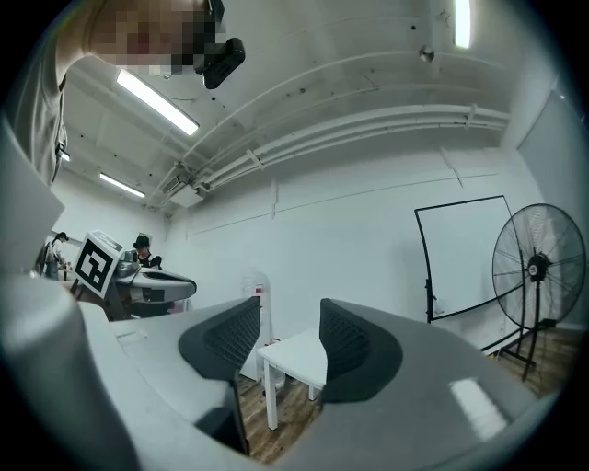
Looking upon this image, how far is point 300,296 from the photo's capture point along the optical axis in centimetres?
145.9

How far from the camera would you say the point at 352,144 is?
1718 millimetres

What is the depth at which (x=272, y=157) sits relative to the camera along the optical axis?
1679 mm

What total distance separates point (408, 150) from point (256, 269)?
245.6 centimetres

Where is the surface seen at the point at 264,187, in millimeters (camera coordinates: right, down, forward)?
(-488, -761, 2191)

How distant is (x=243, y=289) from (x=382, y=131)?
237.7cm

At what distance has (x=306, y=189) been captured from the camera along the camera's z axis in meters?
1.822

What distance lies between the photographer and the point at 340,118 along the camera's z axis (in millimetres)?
1153

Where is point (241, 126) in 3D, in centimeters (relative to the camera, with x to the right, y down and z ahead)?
(-90.7, -184.2, 196.1)

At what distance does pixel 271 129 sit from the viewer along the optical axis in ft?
5.404

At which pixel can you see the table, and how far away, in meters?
(300, 355), 0.667 meters

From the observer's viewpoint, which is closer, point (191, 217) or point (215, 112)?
point (215, 112)

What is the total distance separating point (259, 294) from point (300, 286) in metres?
0.485

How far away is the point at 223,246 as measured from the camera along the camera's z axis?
2239mm

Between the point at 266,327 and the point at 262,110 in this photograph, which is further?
the point at 262,110

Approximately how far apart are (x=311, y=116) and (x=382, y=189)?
1.590m

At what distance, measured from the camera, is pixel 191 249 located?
2.743 metres

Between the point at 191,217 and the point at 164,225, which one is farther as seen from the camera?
the point at 164,225
